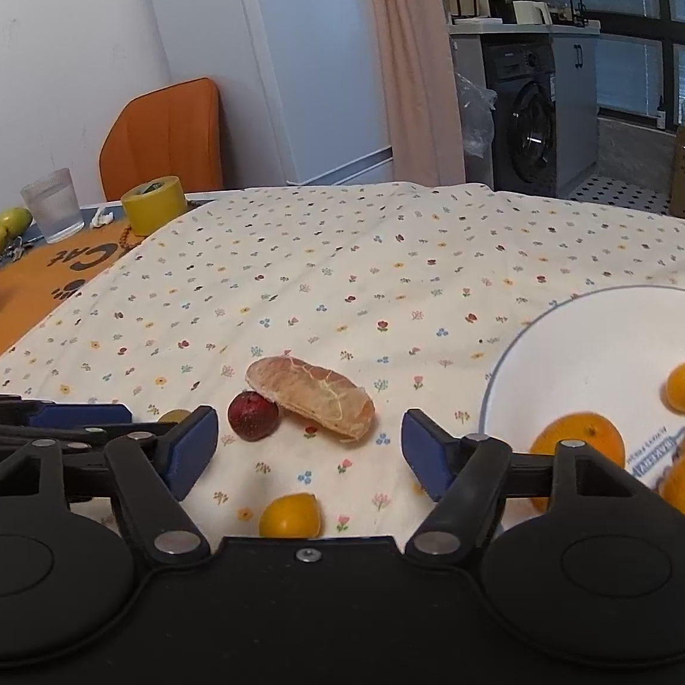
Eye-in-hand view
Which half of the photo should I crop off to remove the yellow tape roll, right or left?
left
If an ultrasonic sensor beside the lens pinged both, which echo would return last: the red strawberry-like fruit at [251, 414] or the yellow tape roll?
the yellow tape roll
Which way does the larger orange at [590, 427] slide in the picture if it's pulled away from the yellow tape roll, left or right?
right
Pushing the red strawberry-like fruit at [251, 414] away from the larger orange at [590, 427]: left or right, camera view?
left
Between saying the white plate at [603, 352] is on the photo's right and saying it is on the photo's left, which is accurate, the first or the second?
the first
